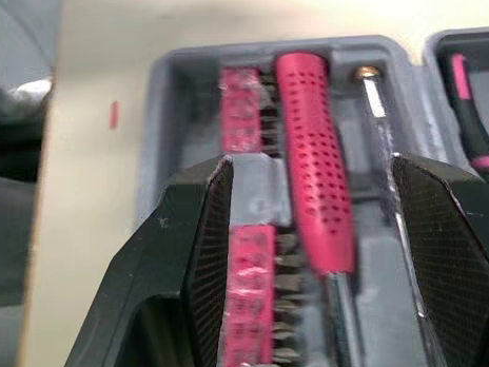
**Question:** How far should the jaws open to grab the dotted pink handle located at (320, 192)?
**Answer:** approximately 22 mm

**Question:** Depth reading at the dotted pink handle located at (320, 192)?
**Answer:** approximately 156 mm

